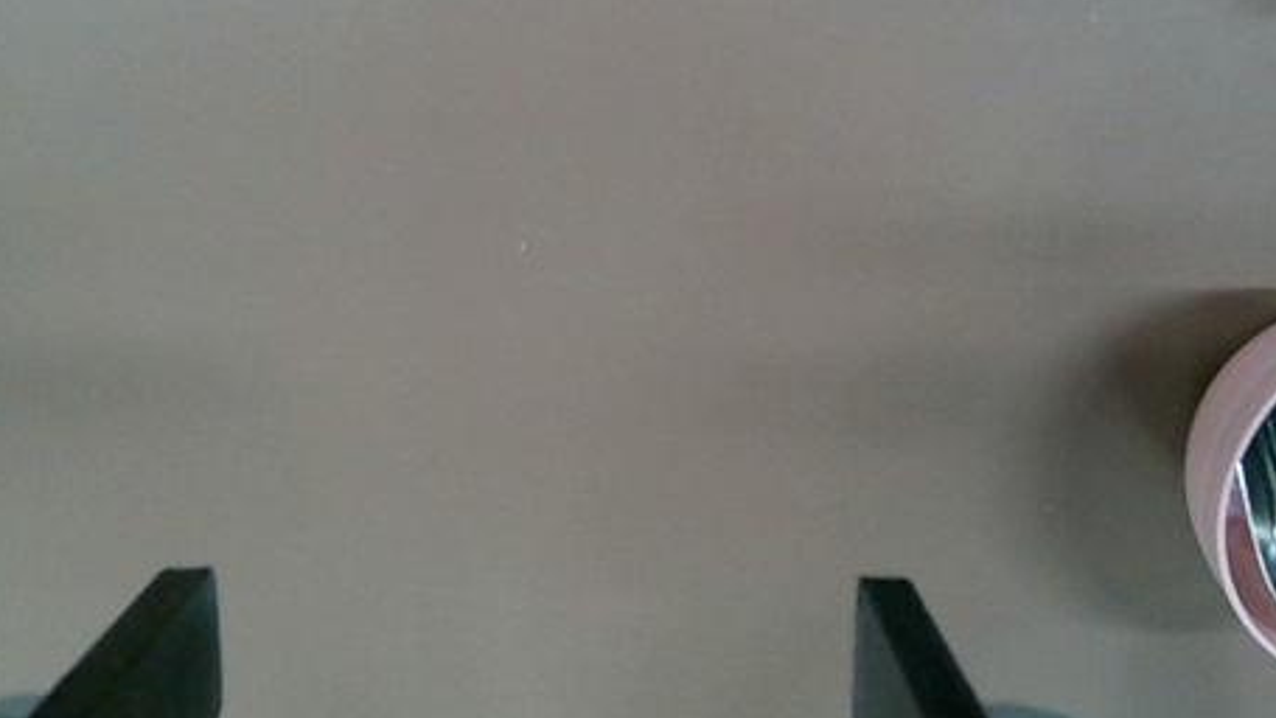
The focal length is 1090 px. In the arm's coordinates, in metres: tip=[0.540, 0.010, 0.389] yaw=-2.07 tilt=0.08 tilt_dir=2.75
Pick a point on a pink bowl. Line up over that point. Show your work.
Pink bowl: pixel (1232, 427)
Going straight down, the gripper lands at: (582, 178)
Gap right in the image: about 0.300 m
Gap up in the image: about -0.109 m
Image right, in the arm's axes = (cos(yaw), sin(yaw)) = (cos(-2.07), sin(-2.07)) = (-0.479, -0.878)
Image up, in the arm's axes = (-sin(yaw), cos(yaw)) = (0.878, -0.479)
Move = gap right * image right + gap up * image up = 0.300 * (-0.479, -0.878) + (-0.109) * (0.878, -0.479) = (-0.239, -0.211) m
Target = tip + move = (0.540, 0.010) + (-0.239, -0.211) = (0.301, -0.201) m
Distance to move = sqrt((-0.239)^2 + (-0.211)^2) = 0.319 m
Already lined up (within 0.02 m)? 0.319 >= 0.02, so no
